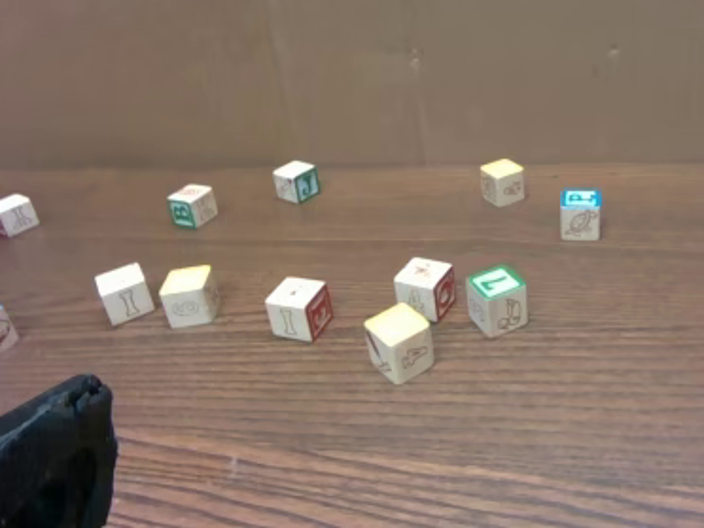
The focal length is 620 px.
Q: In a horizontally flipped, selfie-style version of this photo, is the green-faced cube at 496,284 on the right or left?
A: Left.
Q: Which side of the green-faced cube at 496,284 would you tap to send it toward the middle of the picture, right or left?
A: Right.
